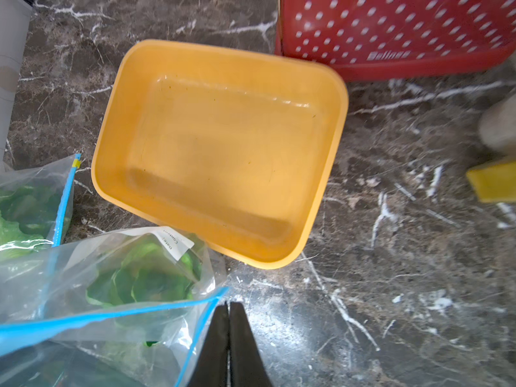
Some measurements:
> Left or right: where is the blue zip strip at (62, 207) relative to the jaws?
left
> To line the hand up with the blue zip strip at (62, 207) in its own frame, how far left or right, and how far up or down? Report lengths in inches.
left: 10.9; down: 3.7
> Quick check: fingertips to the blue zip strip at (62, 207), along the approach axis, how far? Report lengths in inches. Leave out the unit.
9.6
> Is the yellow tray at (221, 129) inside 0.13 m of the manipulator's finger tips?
No.
